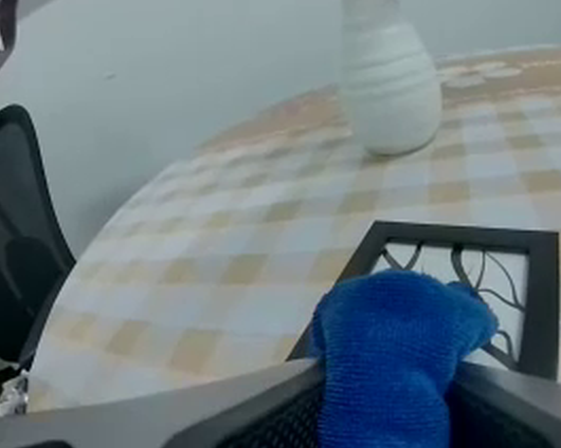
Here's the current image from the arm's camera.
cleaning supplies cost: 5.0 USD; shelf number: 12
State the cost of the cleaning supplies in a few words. 5.0 USD
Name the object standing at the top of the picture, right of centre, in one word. Vase
What's the camera's distance to pixel (x=206, y=326)? Roughly is fine. 21 cm
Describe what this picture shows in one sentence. A gripper holds a bunched-up blue cloth over a table with a checkered covering, where a dark-framed item and a white vase sit, with a black chair off to the left.
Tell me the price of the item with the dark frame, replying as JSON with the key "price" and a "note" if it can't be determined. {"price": null, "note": "The price can't be determined from the photo."}
